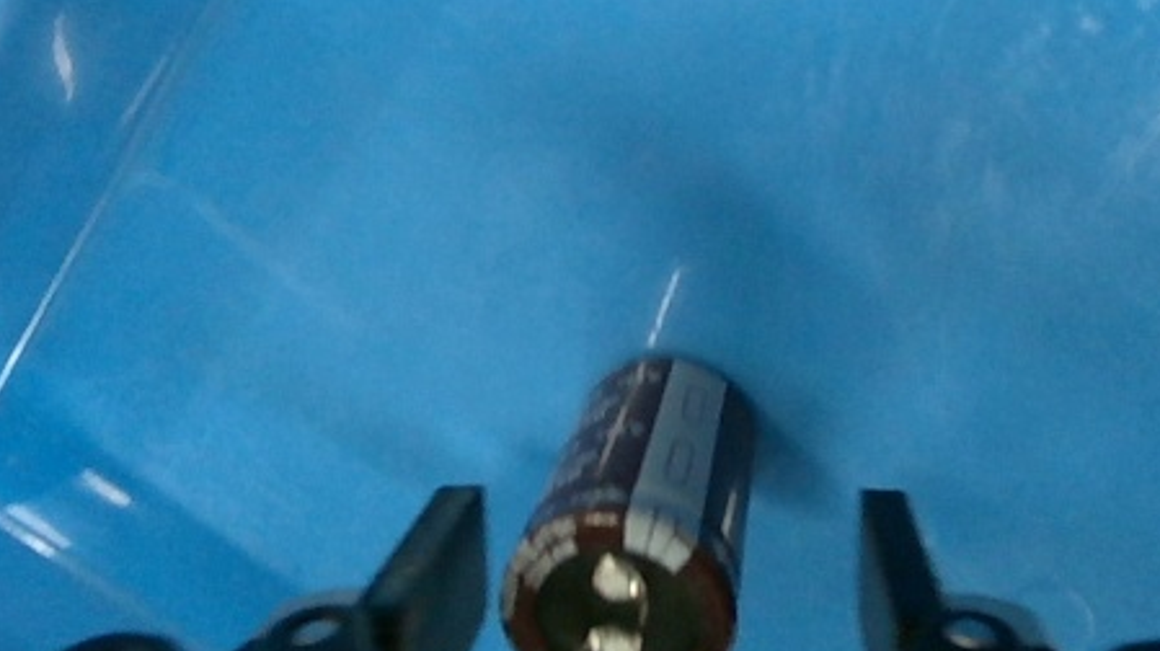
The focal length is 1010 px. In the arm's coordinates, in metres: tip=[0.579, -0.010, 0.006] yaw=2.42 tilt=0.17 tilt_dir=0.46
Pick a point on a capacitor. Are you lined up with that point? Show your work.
Capacitor: at (634, 533)
Going straight down, the gripper lands at: (668, 573)
Gap right in the picture ≈ 0.000 m
Gap up in the picture ≈ 0.028 m
Picture right, in the arm's axes = (cos(yaw), sin(yaw)) = (cos(2.42), sin(2.42)) = (-0.751, 0.661)
Picture up, in the arm's axes = (-sin(yaw), cos(yaw)) = (-0.661, -0.751)
Move = gap right * picture right + gap up * picture up = 0.000 * (-0.751, 0.661) + 0.028 * (-0.661, -0.751) = (-0.019, -0.021) m
Target = tip + move = (0.579, -0.010) + (-0.019, -0.021) = (0.560, -0.031) m
Distance to move = sqrt((-0.019)^2 + (-0.021)^2) = 0.028 m
Lined up (within 0.02 m)? 0.028 >= 0.02, so no
